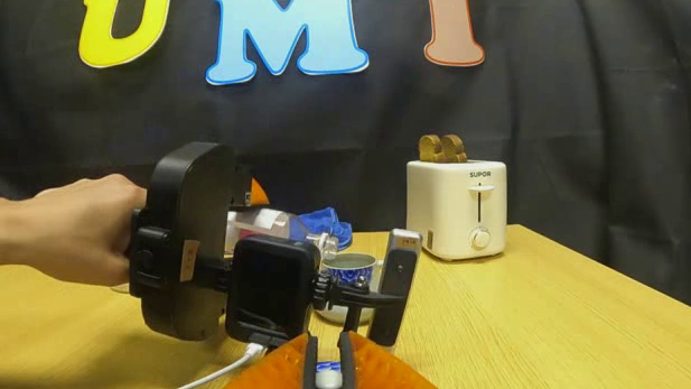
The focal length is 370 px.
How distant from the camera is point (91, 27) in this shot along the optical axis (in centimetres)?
63.9

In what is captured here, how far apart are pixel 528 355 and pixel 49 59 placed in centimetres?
114.3

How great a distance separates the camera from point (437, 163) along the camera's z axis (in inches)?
23.48

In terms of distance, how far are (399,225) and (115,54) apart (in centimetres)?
80.5

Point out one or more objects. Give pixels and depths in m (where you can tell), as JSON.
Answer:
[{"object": "wooden table", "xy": [570, 342], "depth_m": 0.254}, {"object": "small teapot lid", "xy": [329, 380]}, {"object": "cream toaster", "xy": [456, 206], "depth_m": 0.516}]

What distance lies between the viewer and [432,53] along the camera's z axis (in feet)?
2.381

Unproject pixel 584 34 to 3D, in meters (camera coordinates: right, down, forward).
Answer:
(0.591, -0.431, 0.644)

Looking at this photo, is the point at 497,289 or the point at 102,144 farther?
the point at 102,144

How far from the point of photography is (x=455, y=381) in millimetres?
231

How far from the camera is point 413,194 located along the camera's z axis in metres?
0.657

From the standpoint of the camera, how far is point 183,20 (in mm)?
679

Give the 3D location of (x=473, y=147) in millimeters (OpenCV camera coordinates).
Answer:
(287, -117, 758)

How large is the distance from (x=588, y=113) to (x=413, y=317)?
67.5cm

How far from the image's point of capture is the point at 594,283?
0.374 meters

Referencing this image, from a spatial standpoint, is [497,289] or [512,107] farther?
[512,107]

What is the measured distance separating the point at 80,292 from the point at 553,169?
935 millimetres

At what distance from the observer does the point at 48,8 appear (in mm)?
614
